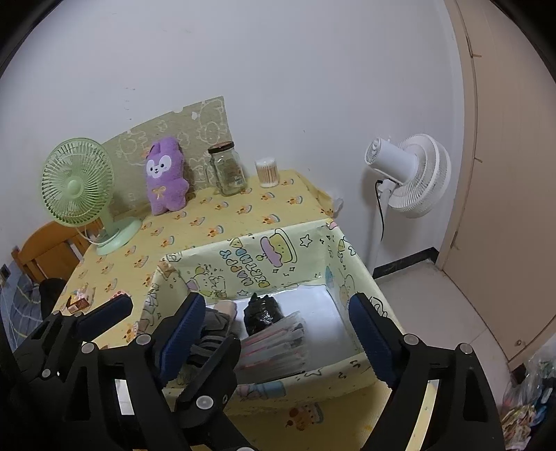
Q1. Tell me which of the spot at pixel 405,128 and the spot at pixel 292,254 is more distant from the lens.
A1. The spot at pixel 405,128.

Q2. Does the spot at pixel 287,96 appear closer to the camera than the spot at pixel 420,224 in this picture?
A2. Yes.

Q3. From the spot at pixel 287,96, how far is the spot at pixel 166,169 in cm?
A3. Approximately 42.4 centimeters.

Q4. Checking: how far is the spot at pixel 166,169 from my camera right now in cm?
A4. Approximately 52.8 centimeters.

